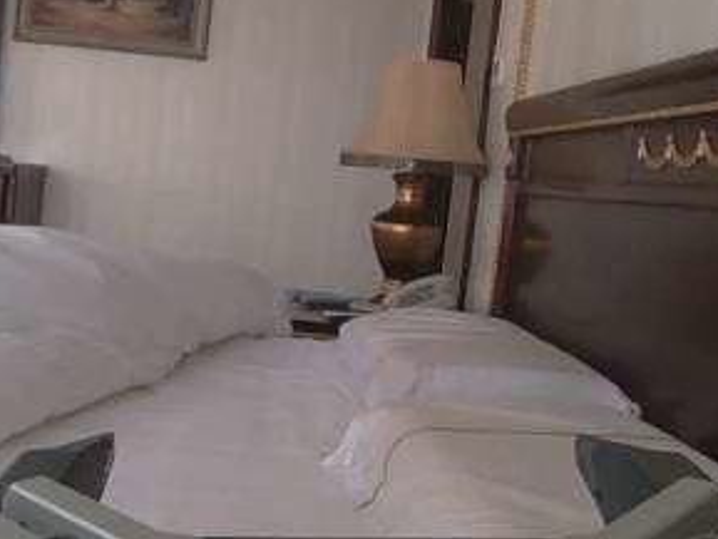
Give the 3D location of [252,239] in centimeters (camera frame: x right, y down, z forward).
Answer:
(-45.6, -12.7, 411.9)

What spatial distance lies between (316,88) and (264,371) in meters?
2.421

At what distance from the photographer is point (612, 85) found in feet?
5.750

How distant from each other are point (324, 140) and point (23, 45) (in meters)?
1.314

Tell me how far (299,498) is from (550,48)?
1.555 m

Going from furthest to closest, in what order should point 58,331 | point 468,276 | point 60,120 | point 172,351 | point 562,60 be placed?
point 60,120 > point 468,276 > point 562,60 > point 172,351 > point 58,331

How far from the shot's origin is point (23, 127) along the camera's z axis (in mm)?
3968

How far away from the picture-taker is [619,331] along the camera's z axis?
1689 millimetres

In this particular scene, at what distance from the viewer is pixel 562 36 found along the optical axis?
230.1cm

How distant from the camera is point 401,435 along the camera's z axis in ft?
3.737

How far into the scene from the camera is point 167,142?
4042mm

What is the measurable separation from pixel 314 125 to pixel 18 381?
3001 millimetres

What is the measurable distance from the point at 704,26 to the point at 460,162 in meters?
1.208

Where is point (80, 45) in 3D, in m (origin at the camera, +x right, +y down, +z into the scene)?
(-1.159, -0.932, 3.959)

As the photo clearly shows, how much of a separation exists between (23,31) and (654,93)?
10.079 ft

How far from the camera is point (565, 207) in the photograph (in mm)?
2032

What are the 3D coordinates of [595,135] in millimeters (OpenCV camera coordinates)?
(444, -255, 1861)

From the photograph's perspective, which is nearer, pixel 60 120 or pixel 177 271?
pixel 177 271

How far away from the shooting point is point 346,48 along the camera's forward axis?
13.411 ft

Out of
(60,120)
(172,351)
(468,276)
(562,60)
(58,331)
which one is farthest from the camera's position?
(60,120)

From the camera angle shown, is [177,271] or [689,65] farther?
[177,271]

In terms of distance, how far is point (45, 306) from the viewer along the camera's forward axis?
1.339m
